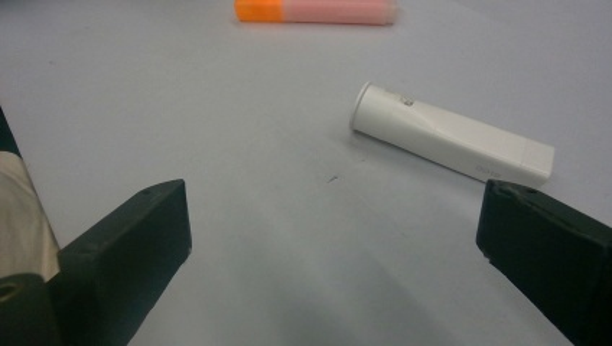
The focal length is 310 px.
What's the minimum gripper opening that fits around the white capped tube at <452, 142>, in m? roughly 0.024 m
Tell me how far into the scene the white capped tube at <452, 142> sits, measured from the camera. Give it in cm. Around 14.0 cm.
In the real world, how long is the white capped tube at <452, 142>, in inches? I'd guess 3.4 in.
